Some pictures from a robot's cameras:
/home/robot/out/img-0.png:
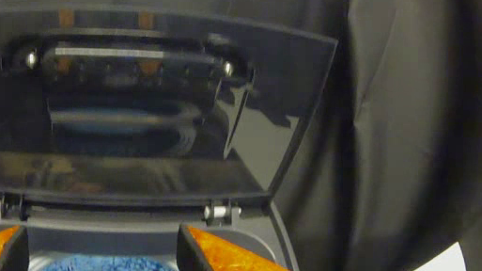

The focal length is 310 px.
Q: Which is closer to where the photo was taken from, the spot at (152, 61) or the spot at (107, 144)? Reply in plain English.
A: Comparing how far the spot at (152, 61) and the spot at (107, 144) are from the camera, the nearer is the spot at (152, 61).
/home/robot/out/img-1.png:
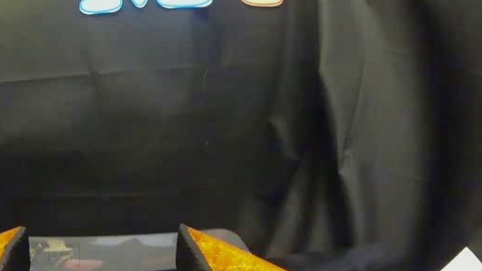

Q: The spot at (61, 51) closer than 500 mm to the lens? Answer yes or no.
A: no
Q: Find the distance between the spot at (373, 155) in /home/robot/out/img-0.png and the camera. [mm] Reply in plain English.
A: The spot at (373, 155) in /home/robot/out/img-0.png lies at roughly 841 mm from the camera.
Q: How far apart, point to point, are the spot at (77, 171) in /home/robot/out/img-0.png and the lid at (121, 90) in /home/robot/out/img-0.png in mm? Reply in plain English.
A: A string stretched from the spot at (77, 171) in /home/robot/out/img-0.png to the lid at (121, 90) in /home/robot/out/img-0.png would measure 115 mm.
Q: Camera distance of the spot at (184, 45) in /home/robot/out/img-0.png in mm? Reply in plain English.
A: The distance between the camera and the spot at (184, 45) in /home/robot/out/img-0.png comes out to 210 mm.
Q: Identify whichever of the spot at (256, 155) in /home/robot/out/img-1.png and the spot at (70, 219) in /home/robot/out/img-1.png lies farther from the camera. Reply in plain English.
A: For the spot at (256, 155) in /home/robot/out/img-1.png versus the spot at (70, 219) in /home/robot/out/img-1.png, the deeper object is the spot at (256, 155) in /home/robot/out/img-1.png.
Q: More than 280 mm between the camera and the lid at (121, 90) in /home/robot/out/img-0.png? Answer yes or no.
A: no
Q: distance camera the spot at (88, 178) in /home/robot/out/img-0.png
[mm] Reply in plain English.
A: Looking through the camera, the spot at (88, 178) in /home/robot/out/img-0.png is about 269 mm away.
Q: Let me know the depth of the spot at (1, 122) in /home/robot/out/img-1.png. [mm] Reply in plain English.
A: In camera coordinates, the spot at (1, 122) in /home/robot/out/img-1.png has a depth of 616 mm.
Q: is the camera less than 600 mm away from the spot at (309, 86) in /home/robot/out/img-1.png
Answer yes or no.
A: no
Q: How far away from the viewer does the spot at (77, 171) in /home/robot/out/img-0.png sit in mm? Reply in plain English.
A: The distance between the lens and the spot at (77, 171) in /home/robot/out/img-0.png is 264 mm.
